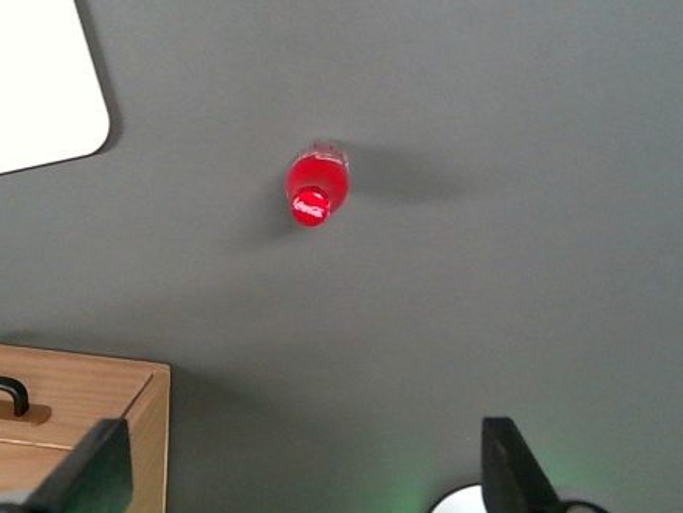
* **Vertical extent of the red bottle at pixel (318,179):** 17.9 cm
